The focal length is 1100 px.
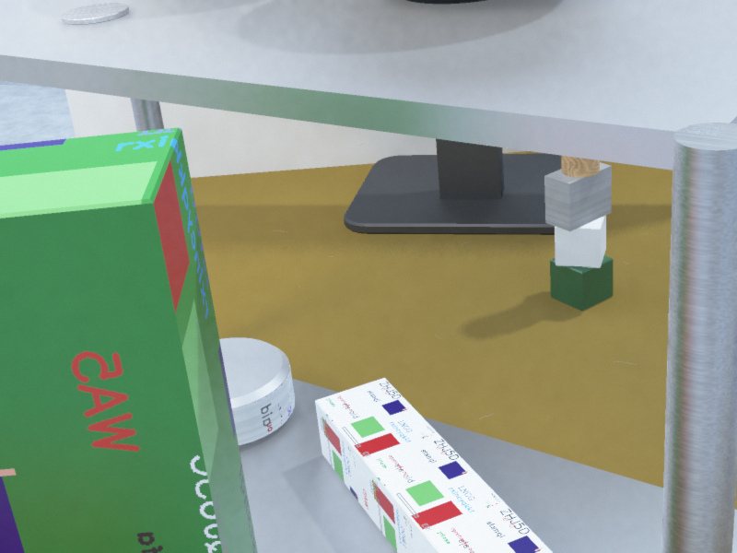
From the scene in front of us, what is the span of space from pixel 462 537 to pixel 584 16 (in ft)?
0.90

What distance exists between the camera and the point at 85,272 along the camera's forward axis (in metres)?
0.26

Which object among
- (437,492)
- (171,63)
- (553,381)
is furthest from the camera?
(553,381)

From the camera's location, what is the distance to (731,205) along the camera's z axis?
0.24 meters

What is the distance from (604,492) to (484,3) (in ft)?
1.08

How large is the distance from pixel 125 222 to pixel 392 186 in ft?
2.59

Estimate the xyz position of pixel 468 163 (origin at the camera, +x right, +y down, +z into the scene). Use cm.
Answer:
(8.8, -10.0, 97.3)

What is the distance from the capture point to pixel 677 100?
10.36 inches

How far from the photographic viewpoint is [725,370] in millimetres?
256

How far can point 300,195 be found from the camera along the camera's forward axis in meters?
1.06

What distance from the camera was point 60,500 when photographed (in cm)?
28.4

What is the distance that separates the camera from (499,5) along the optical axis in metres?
0.37

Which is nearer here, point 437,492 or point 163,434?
point 163,434

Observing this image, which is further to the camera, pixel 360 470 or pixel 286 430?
pixel 286 430

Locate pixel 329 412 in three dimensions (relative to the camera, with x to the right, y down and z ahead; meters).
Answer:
(-0.022, 0.078, 0.631)

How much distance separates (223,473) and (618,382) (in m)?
0.46

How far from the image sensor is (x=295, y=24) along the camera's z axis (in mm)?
369
